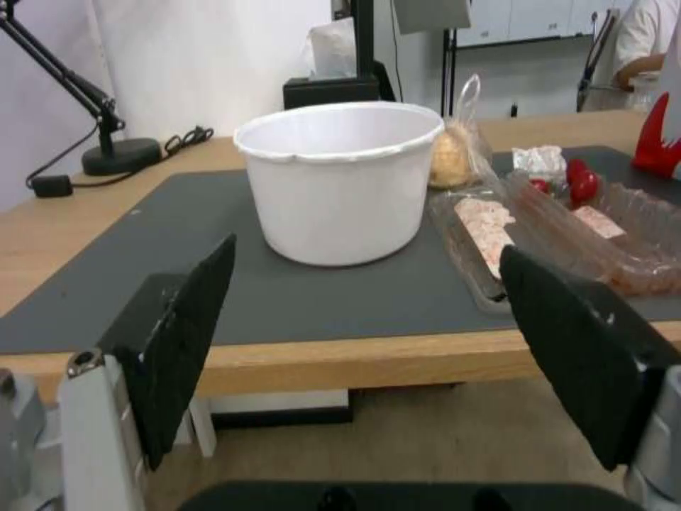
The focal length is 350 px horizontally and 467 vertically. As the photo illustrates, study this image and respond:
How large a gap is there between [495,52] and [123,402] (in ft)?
11.081

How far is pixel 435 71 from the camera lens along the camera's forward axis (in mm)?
2902

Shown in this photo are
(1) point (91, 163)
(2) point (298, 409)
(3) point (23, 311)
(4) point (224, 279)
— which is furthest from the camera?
(2) point (298, 409)

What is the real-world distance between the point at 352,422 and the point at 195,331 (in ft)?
3.863

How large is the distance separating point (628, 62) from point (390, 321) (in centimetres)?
213.0

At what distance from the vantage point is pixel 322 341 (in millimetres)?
268

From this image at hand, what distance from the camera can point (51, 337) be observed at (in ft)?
0.931

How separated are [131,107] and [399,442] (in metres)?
1.056

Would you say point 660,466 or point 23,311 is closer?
point 660,466

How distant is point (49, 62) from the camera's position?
614 millimetres

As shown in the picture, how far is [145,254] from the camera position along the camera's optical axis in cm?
38.6

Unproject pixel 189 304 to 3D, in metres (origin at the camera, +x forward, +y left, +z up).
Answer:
(0.093, 0.041, -0.010)

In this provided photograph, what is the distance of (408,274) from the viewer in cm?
33.0

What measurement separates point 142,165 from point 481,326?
0.654 m

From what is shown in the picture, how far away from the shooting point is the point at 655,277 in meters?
0.276

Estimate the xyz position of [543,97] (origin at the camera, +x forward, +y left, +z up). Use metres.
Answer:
(3.018, -1.793, 1.054)

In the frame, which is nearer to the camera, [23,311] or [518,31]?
[23,311]

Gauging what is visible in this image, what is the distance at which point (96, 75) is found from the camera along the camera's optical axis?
0.784 meters

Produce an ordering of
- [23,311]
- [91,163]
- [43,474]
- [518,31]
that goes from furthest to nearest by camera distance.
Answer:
[518,31] → [91,163] → [23,311] → [43,474]

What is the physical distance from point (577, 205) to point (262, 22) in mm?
689

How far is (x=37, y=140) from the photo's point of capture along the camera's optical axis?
80.9cm

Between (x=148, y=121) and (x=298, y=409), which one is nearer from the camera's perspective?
(x=148, y=121)

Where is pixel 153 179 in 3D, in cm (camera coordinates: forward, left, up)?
(60.5, 33.0, 10.3)
